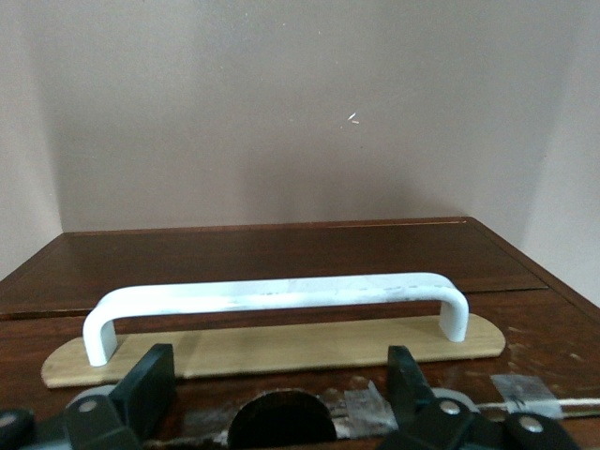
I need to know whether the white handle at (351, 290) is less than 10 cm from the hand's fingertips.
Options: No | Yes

Yes

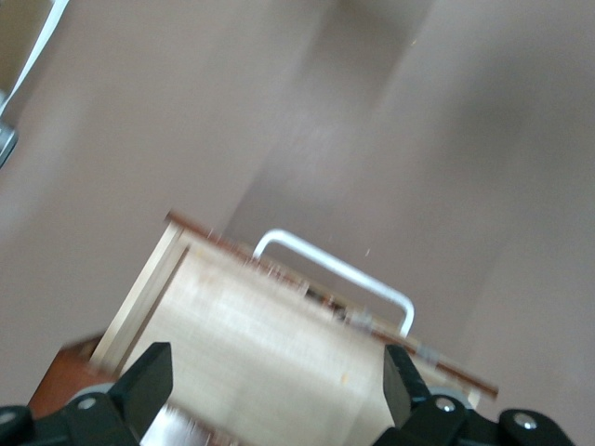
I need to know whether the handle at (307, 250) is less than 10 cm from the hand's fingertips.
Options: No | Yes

No

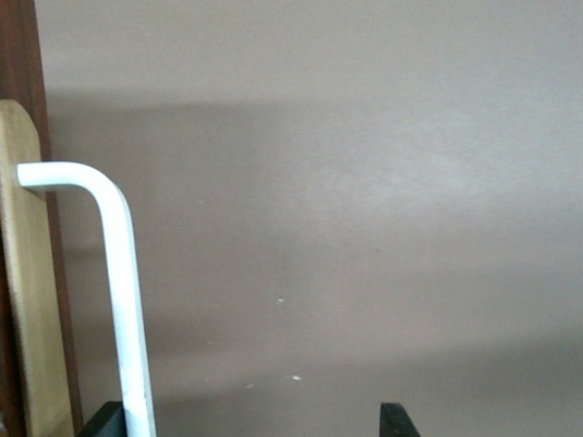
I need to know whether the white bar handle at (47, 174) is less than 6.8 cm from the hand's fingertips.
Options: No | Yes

No

